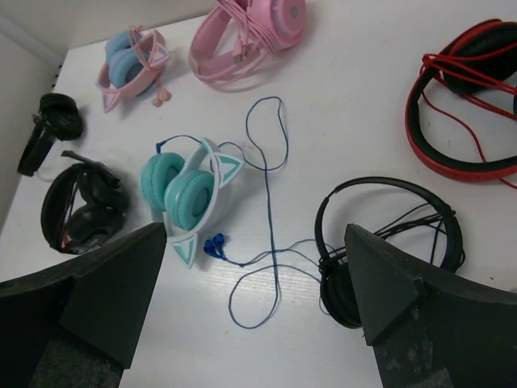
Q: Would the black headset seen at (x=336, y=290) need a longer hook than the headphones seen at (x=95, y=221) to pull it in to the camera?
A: no
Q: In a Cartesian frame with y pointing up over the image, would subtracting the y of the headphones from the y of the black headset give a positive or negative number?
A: negative
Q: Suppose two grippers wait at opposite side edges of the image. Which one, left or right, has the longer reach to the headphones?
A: right
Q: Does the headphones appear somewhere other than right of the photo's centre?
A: yes
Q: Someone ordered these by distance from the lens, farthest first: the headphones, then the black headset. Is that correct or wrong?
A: correct
